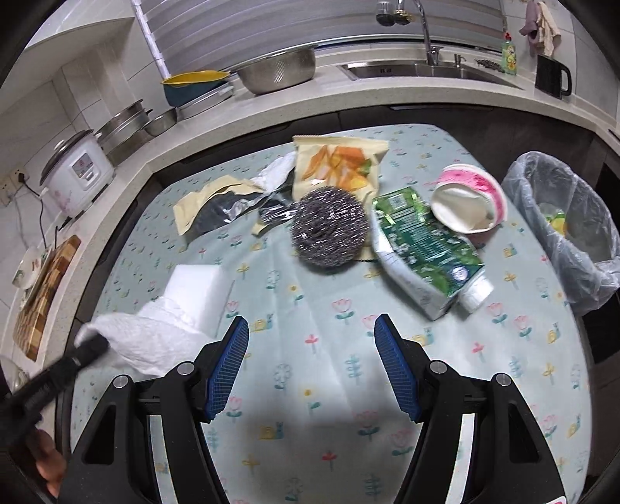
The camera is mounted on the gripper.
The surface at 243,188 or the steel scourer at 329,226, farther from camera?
the surface at 243,188
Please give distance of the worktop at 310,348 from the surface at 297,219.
approximately 11.6 centimeters
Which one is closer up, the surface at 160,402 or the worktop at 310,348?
the surface at 160,402
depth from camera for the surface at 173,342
approximately 17.1 centimeters
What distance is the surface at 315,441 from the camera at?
approximately 13.8 centimeters
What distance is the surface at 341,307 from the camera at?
approximately 20.1 centimeters
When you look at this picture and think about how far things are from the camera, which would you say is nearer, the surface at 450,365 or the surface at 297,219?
the surface at 450,365
